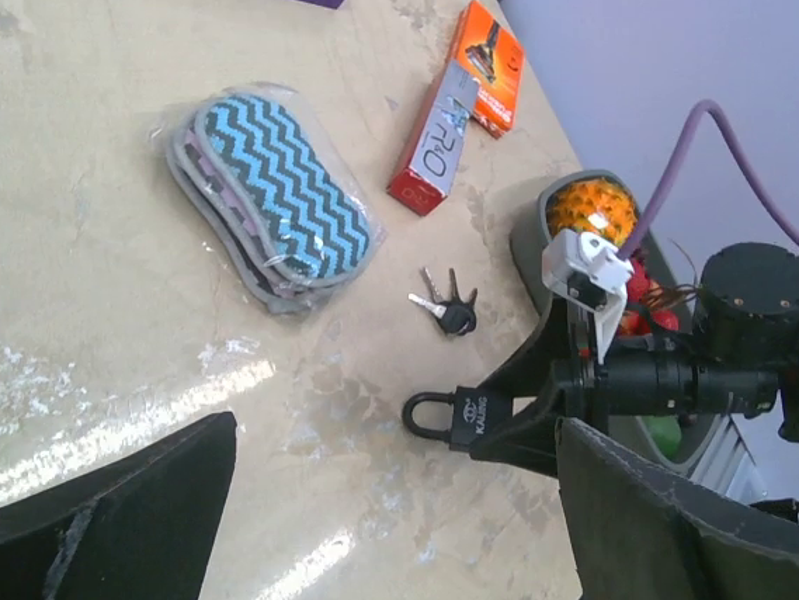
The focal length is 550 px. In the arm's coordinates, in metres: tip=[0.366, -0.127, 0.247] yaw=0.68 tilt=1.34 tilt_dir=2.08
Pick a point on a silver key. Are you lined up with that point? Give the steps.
Silver key: at (437, 311)
Going straight down, the gripper lands at: (165, 516)
Error right in the picture ≈ 0.200 m
Error up in the picture ≈ 0.197 m
Picture right, in the arm's axes = (cos(yaw), sin(yaw)) = (cos(0.68), sin(0.68)) = (0.778, 0.629)
Picture up, in the arm's axes = (-sin(yaw), cos(yaw)) = (-0.629, 0.778)
Move = error right * picture right + error up * picture up = 0.200 * (0.778, 0.629) + 0.197 * (-0.629, 0.778) = (0.032, 0.279) m
Goal = tip + move = (0.366, -0.127) + (0.032, 0.279) = (0.398, 0.152) m
Distance to move = sqrt(0.032^2 + 0.279^2) = 0.281 m
Lined up (within 0.02 m)? 0.281 >= 0.02, so no
